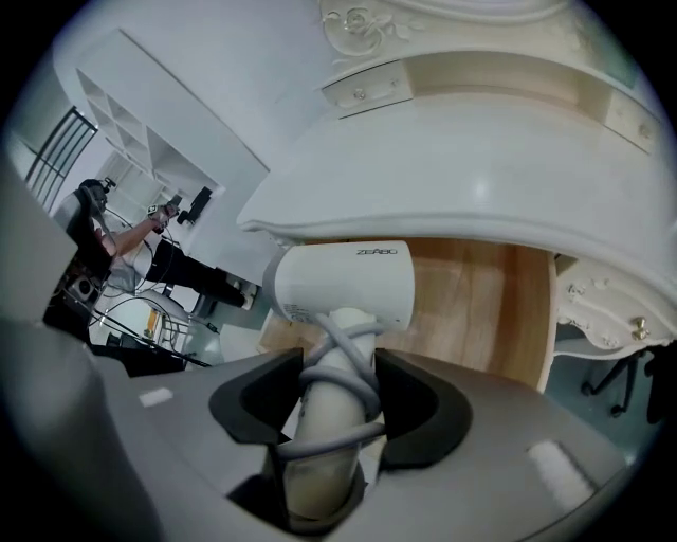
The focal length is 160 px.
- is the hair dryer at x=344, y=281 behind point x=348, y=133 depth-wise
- no
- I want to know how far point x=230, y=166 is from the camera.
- 0.614 metres
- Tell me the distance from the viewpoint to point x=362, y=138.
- 0.181 metres
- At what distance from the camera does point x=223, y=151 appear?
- 0.559 metres
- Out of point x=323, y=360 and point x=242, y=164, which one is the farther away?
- point x=242, y=164
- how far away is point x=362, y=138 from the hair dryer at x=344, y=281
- 0.207 metres
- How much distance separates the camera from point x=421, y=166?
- 0.118 metres
